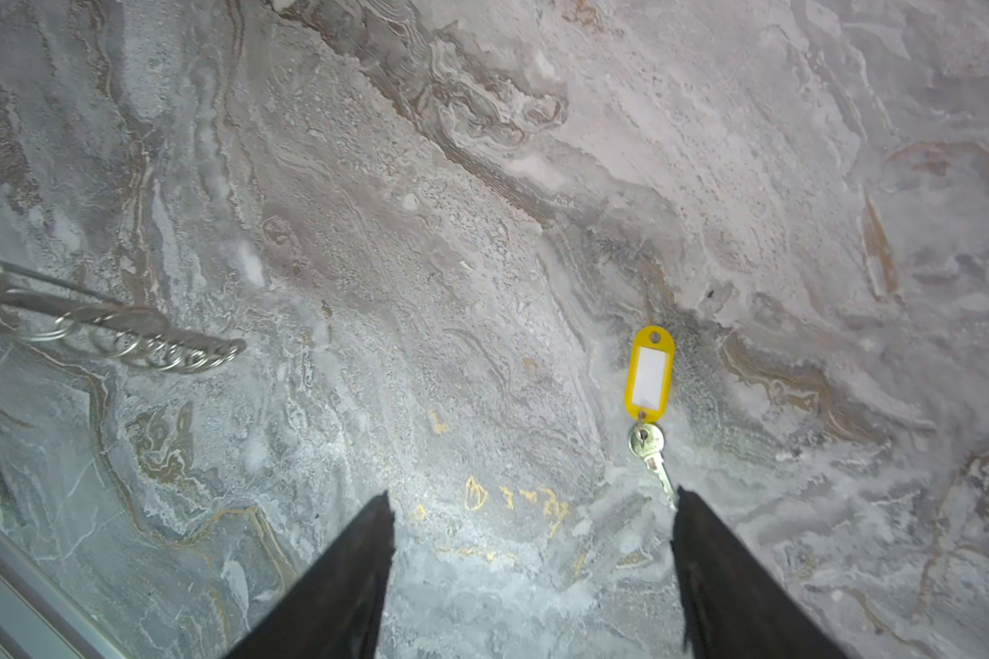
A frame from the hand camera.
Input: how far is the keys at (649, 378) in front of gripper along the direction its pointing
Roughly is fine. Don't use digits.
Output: Five inches.
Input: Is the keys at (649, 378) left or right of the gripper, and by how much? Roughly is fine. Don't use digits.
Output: Right by three inches.
